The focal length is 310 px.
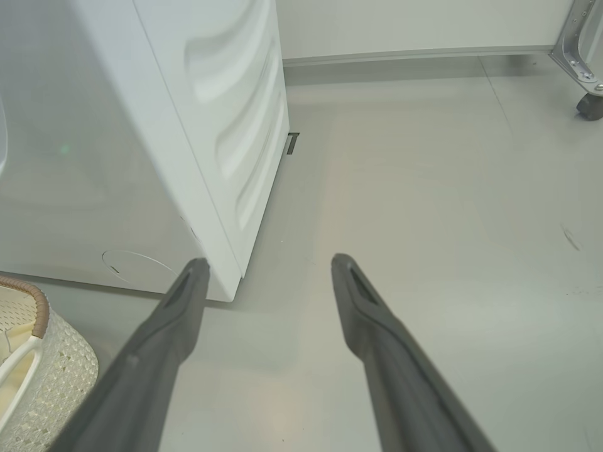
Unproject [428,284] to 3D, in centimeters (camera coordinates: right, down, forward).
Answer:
(17.6, 8.0, 44.3)

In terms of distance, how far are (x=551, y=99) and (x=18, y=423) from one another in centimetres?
103.8

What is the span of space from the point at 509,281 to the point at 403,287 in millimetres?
140

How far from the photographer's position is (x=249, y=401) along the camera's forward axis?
357mm

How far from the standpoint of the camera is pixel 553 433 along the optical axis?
32.4 centimetres

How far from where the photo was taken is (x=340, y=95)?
793 mm

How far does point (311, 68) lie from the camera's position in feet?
2.783

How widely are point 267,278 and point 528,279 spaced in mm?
360

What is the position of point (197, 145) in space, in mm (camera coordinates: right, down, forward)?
(-99, -78, 287)

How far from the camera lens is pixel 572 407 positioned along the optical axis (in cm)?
33.8

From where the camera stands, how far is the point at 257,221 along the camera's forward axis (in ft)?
1.609

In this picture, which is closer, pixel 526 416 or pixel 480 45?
pixel 526 416

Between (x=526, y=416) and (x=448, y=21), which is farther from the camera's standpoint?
(x=448, y=21)

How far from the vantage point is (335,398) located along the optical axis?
35.6 cm

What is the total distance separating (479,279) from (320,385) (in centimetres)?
26.2

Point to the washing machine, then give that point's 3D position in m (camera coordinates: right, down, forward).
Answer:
(120,126), at (-0.125, -0.070, 0.202)

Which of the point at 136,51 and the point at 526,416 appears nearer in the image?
the point at 136,51

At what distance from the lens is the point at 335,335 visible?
0.403 metres
